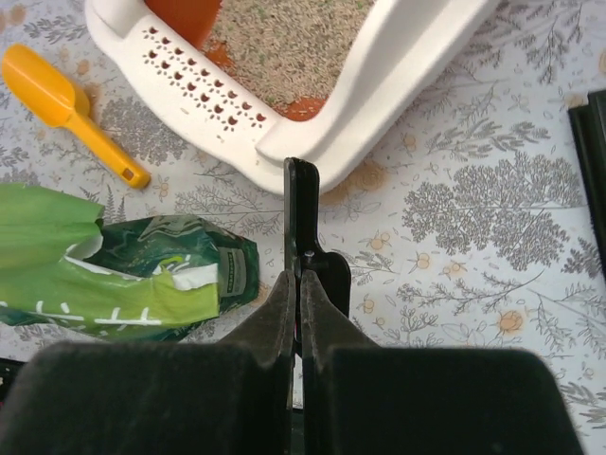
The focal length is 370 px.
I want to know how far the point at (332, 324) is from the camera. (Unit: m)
I'd say 0.091 m.
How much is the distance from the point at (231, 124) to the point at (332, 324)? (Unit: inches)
About 9.4 in apart.
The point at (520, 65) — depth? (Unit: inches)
Depth: 13.5 in.
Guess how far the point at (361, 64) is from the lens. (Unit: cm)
23.3 cm from the camera.
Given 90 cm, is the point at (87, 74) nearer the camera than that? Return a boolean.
true
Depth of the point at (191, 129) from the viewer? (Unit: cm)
Maybe 30.1 cm.
